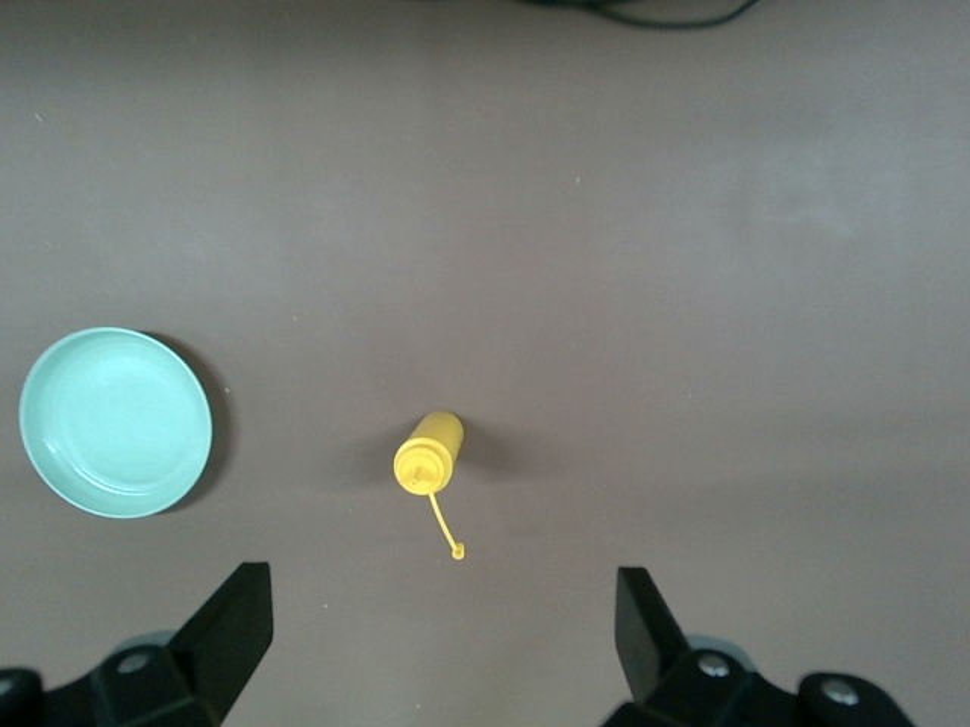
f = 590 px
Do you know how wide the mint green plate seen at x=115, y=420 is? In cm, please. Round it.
about 20 centimetres

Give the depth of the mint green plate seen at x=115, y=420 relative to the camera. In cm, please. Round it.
about 62 centimetres

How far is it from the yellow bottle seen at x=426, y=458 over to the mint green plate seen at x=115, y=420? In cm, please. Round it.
about 38 centimetres

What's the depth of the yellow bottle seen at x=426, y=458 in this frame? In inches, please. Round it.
about 18 inches

